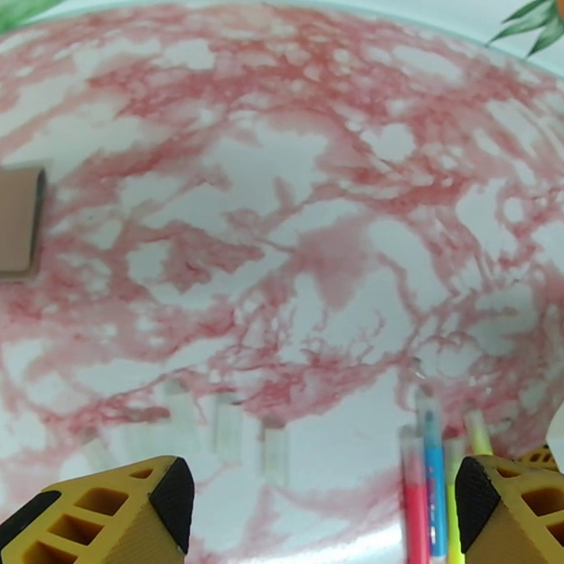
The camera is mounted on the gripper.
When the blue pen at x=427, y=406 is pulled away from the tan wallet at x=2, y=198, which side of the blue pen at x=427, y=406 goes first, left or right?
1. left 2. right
2.
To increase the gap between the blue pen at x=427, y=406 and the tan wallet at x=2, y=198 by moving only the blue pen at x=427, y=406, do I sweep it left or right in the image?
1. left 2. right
2.
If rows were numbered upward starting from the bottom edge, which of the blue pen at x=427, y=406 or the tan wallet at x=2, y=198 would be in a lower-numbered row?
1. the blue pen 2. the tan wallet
1.
